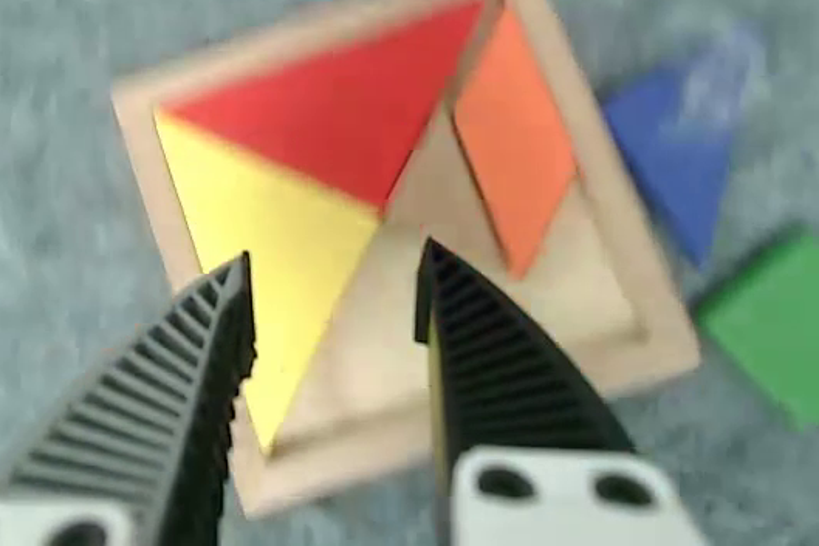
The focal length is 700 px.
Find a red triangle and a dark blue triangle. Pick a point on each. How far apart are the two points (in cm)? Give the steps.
Red triangle: pixel (341, 116), depth ≈ 18.5 cm
Dark blue triangle: pixel (671, 119), depth ≈ 17.4 cm
Difference in the image plane ≈ 8.1 cm
Depth difference = 18.5 - 17.4 = 1.1 cm
Straight-line distance = √(difference in the image plane² + depth difference²) = √(8.1² + 1.1²) = 8.2 cm
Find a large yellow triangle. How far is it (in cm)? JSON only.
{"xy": [307, 232], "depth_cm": 18.2}
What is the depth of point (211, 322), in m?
0.107
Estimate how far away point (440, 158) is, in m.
0.184
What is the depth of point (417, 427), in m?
0.175
